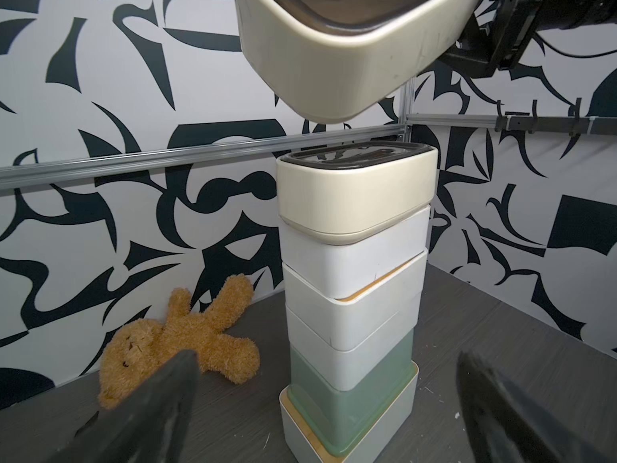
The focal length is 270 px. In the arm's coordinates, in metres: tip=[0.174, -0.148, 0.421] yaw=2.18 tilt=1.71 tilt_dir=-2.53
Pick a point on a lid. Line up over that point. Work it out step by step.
Lid: at (335, 163)
Going straight down, the gripper lands: below the picture
Offset right in the picture ≈ 0.014 m
Offset up in the picture ≈ 0.167 m
Picture right, in the arm's axes = (cos(yaw), sin(yaw)) = (cos(2.18), sin(2.18)) = (-0.572, 0.820)
Picture up, in the arm's axes = (-sin(yaw), cos(yaw)) = (-0.820, -0.572)
Move = offset right * picture right + offset up * picture up = 0.014 * (-0.572, 0.820) + 0.167 * (-0.820, -0.572) = (-0.145, -0.084) m
Target = tip + move = (0.174, -0.148) + (-0.145, -0.084) = (0.029, -0.232) m
Distance to move = sqrt((-0.145)^2 + (-0.084)^2) = 0.168 m
Already lined up (within 0.02 m)? 0.168 >= 0.02, so no
